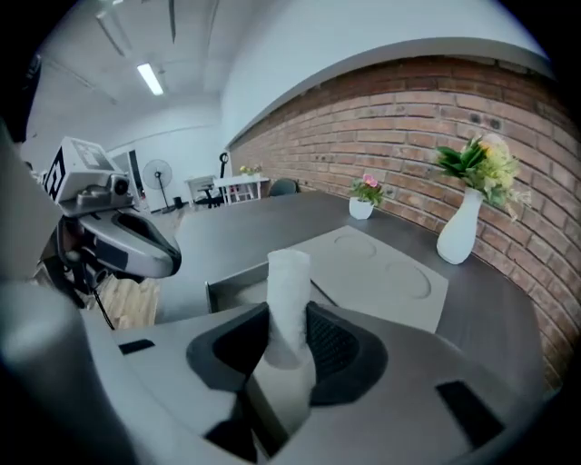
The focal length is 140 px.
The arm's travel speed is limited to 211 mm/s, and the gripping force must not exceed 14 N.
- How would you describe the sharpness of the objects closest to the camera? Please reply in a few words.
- Soft and somewhat blurred.
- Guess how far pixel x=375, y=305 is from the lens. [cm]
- From the look of it, pixel x=375, y=305 is 14.2 centimetres from the camera.
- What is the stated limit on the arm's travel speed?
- The arm's travel speed is limited to 211 mm/s.
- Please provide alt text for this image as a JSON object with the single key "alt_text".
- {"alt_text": "Wide-angle view of a gripper holding a white object above a dark table, with flowers beside a brick wall."}
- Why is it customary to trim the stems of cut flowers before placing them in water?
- A fresh cut helps the stems absorb water, so the flowers last longer.
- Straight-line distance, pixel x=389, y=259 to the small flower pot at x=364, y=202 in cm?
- The real-world distance between pixel x=389, y=259 and the small flower pot at x=364, y=202 is approximately 29.3 centimetres.
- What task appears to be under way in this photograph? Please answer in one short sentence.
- A gripper appears to be holding a white, roughly cylindrical object at an open container on a table.
